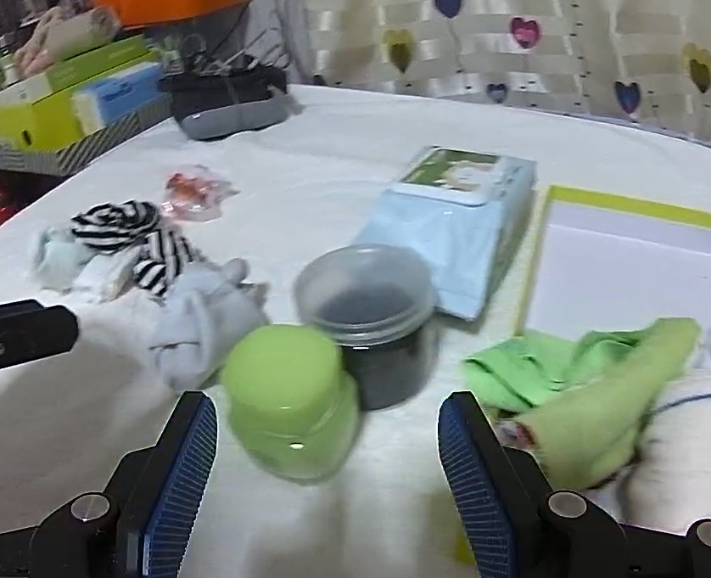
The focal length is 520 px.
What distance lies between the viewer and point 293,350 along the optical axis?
0.221m

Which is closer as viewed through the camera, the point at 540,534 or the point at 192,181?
the point at 540,534

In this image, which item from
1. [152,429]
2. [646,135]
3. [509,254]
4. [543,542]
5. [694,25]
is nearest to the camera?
[543,542]

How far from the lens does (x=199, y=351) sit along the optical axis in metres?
0.274

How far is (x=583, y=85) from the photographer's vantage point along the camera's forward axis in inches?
28.48

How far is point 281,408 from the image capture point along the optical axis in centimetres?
20.1

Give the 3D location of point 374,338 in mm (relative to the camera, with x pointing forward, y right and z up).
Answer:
(234, 9, -22)

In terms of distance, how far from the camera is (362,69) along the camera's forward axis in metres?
0.778

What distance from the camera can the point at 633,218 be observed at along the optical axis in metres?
0.353

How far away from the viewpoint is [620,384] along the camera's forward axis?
0.622ft

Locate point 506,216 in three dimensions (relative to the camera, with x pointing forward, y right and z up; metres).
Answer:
(0.298, 0.090, 0.042)

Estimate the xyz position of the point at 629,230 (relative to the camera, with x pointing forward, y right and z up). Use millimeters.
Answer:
(358, 210, 43)

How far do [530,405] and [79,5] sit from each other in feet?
3.838

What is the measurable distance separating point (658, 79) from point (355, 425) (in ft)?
2.300

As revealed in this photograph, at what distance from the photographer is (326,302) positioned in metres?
0.251

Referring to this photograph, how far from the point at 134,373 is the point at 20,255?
0.793 feet

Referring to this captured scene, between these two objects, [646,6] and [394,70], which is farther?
[394,70]

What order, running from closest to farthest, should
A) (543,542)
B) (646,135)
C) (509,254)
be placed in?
(543,542) < (509,254) < (646,135)

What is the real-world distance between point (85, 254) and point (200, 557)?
0.264 meters

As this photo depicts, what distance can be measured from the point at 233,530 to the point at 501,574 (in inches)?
6.81

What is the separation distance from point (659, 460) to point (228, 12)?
102.6 centimetres

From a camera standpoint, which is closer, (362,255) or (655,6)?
(362,255)

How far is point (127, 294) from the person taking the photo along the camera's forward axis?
36.5 cm
